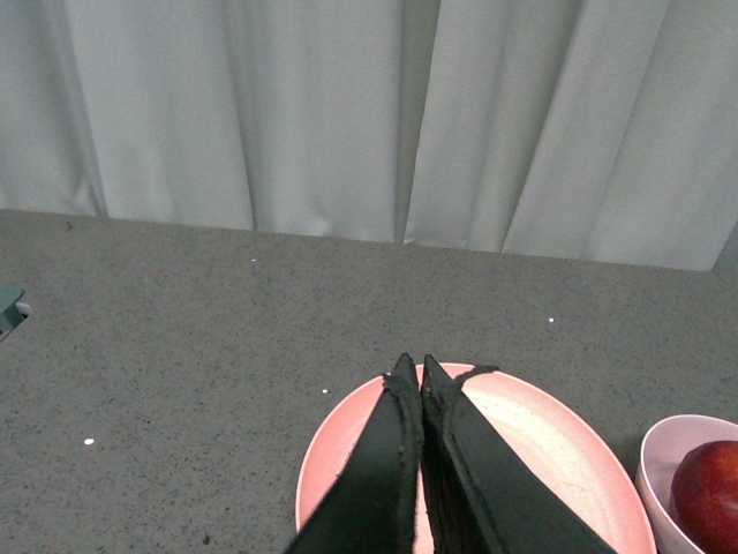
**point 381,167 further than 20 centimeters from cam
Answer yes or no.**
Yes

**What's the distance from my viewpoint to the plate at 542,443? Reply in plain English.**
Somewhere near 35 centimeters.

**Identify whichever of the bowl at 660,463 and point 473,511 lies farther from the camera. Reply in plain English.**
The bowl at 660,463 is the farther one.

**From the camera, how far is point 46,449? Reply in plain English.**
Close to 35 centimeters.

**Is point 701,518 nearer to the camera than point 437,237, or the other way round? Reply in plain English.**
Point 701,518 is in front.

